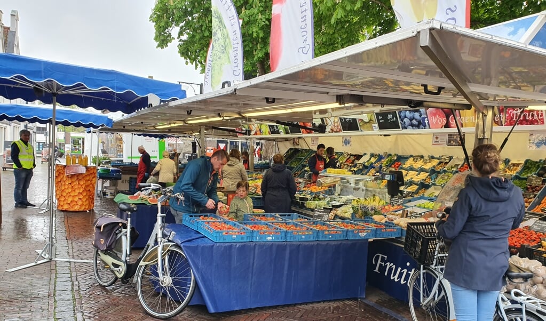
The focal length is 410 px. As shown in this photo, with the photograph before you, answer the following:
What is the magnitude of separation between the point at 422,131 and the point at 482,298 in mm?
6368

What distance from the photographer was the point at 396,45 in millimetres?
2555

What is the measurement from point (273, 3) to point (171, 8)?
1111cm

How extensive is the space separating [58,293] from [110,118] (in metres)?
7.70

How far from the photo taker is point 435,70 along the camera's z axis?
3.25m

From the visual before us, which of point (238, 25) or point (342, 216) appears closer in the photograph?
point (342, 216)

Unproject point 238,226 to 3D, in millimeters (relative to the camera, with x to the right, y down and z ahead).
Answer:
(-422, 801, 5012)

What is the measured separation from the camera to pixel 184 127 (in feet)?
39.6

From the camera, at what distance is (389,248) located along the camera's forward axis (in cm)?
549

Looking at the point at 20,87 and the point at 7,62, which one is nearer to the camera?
the point at 7,62

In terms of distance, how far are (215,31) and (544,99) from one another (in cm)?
679

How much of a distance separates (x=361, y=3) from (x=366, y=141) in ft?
13.5

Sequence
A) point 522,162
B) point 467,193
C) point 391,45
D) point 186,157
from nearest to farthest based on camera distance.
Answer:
1. point 391,45
2. point 467,193
3. point 522,162
4. point 186,157

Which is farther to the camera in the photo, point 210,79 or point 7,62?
point 210,79

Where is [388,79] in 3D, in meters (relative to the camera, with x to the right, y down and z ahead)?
(1.04, -0.73, 3.71)

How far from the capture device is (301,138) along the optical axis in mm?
15617

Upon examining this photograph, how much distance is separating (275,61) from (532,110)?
14.6 feet

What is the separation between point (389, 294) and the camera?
5434 mm

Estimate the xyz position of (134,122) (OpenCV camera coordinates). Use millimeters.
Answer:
(-3855, -1049, 11500)

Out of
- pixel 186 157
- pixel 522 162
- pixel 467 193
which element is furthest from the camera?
pixel 186 157

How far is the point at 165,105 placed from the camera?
6688 mm

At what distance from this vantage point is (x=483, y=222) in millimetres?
3025

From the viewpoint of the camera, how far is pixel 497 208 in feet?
9.87
